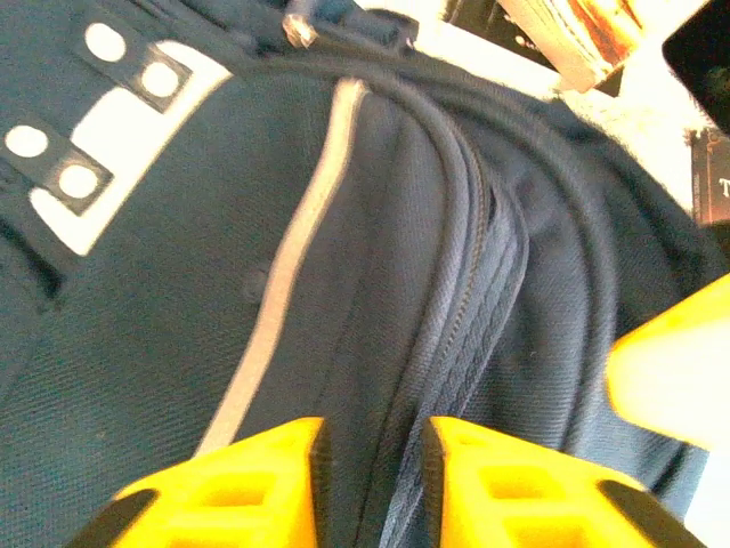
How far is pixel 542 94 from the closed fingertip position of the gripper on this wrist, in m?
0.321

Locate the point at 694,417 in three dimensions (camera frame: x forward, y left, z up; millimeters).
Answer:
(82, -60, -26)

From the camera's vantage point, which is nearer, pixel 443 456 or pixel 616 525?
pixel 616 525

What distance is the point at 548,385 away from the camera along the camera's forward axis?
0.414 ft

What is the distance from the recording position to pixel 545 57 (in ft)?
1.091

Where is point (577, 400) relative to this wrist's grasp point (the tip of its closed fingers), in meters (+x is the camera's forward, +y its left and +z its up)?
(0.030, -0.057, -0.001)

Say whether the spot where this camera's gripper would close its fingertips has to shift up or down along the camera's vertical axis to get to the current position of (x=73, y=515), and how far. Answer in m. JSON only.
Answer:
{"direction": "down", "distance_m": 0.054}

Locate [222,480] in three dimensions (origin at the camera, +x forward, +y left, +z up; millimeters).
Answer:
(70, 23, -33)

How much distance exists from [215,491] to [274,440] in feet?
0.044

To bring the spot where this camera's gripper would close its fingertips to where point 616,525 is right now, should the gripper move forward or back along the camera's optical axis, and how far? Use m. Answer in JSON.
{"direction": "back", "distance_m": 0.040}

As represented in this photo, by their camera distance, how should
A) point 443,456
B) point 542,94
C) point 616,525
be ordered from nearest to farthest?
1. point 616,525
2. point 443,456
3. point 542,94

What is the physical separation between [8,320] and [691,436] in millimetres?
234

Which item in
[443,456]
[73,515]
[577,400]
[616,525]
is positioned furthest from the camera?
[73,515]

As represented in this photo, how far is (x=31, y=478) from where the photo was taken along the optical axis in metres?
0.163

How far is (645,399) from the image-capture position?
87mm

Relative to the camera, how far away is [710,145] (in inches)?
13.78

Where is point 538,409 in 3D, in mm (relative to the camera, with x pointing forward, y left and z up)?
(126, -48, -38)

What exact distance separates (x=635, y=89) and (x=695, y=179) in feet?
0.281

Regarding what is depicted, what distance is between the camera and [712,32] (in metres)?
0.130

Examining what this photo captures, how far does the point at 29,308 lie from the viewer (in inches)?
7.25

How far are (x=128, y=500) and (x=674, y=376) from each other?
9.4 centimetres

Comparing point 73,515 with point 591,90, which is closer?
point 73,515

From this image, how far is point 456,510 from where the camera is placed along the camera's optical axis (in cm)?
6.5

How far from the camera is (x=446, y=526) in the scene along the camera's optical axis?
0.074 meters

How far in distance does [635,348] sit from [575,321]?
0.140 feet

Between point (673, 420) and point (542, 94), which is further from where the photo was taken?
point (542, 94)
